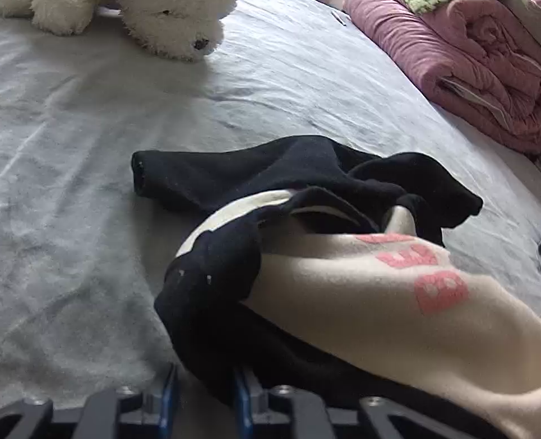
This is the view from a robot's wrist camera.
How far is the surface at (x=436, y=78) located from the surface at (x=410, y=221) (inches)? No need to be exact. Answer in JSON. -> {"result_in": 27}
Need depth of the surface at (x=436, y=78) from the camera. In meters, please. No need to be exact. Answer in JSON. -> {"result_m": 0.84}
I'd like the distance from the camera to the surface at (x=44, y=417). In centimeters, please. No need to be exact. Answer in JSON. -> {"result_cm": 7}
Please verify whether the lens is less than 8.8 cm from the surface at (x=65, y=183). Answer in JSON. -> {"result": false}
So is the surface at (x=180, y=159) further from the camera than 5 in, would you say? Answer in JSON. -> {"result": true}
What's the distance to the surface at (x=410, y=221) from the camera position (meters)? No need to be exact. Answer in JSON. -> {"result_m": 0.28}
